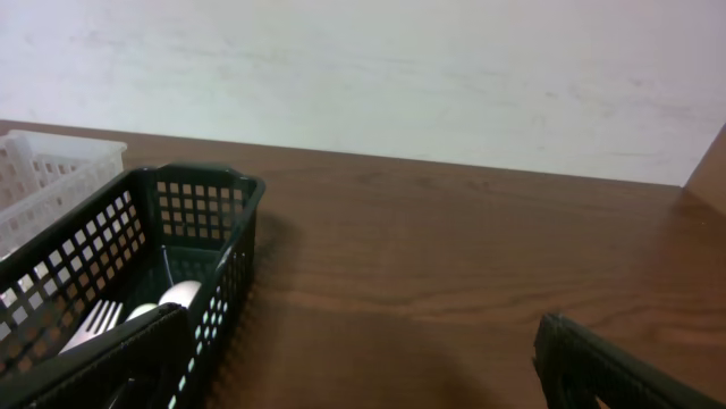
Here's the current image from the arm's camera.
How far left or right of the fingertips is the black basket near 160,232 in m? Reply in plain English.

Best guess: 0.198 m to the left.

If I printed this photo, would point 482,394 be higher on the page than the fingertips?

No.

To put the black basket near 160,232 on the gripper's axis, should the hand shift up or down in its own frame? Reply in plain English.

It's down in the gripper's frame.

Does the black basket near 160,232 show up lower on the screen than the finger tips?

No.

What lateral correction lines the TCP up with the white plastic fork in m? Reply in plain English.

It comes to 0.197 m to the left.

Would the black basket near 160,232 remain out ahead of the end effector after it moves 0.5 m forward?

No

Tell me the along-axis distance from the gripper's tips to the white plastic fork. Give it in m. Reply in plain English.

0.143 m in the pointing direction.

